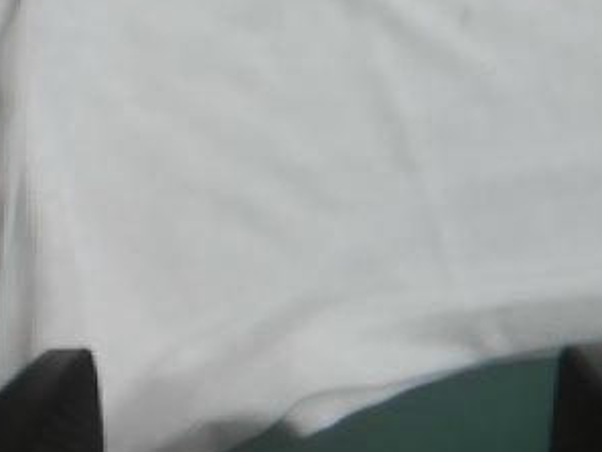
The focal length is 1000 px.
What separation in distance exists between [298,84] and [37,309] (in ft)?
0.35

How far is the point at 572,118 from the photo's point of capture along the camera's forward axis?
34.4cm

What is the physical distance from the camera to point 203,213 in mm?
302

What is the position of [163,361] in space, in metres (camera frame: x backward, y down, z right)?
(-0.290, 0.038, -0.039)

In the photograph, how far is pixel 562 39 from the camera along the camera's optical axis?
1.148 ft

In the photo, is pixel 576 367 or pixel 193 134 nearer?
pixel 576 367

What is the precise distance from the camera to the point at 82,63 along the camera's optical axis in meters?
0.30

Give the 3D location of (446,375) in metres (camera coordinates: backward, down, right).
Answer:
(-0.315, 0.047, 0.045)

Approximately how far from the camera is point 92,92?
301 mm

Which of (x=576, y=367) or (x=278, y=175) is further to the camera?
(x=278, y=175)

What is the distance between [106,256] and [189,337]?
0.110 feet

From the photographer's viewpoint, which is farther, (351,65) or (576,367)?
(351,65)

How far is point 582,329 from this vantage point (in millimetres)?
329

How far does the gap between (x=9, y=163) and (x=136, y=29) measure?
57 mm

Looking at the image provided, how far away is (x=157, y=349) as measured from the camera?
0.953 ft

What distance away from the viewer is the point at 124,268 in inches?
11.54

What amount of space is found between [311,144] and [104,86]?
6.6 centimetres

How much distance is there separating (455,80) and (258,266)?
95 millimetres

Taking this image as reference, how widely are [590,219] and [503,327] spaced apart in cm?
5.1

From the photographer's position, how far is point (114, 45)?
0.30 m

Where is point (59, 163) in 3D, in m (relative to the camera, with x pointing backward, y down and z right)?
(-0.294, -0.019, -0.070)
